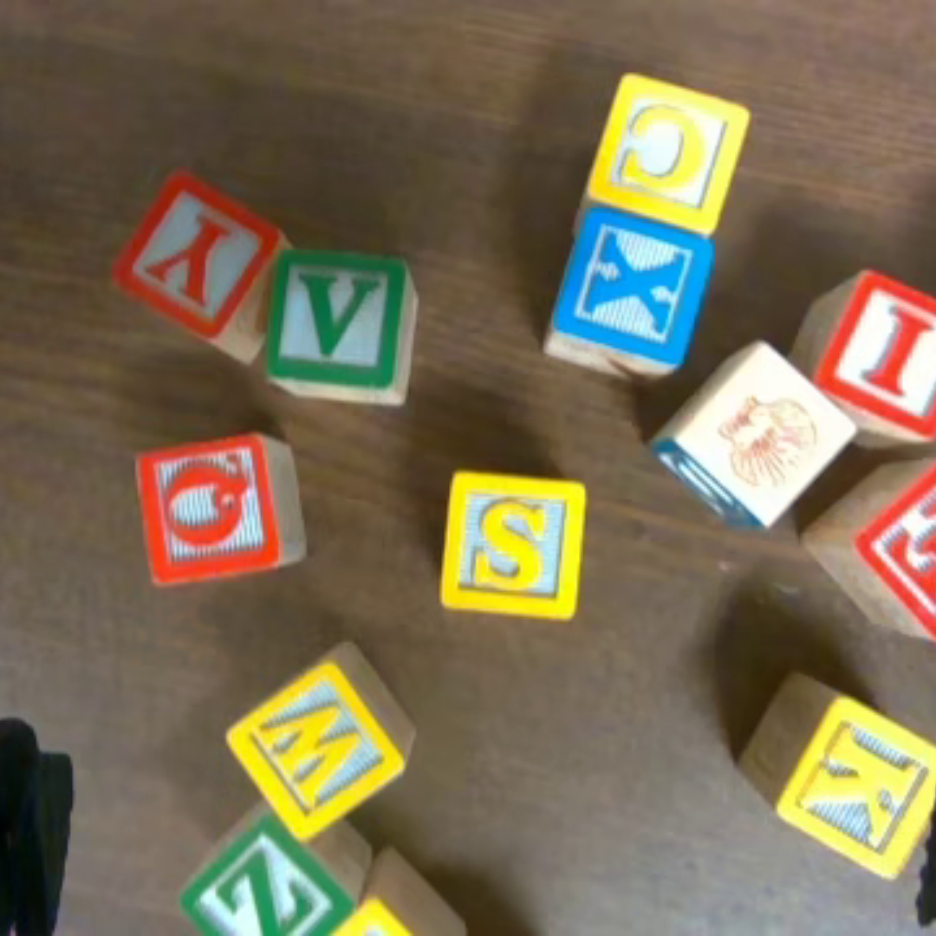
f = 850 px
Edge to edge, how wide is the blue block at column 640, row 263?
Measured across, the blue block at column 640, row 263 comes to 0.032m.
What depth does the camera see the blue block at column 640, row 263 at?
In this image, the depth of the blue block at column 640, row 263 is roughly 0.191m.
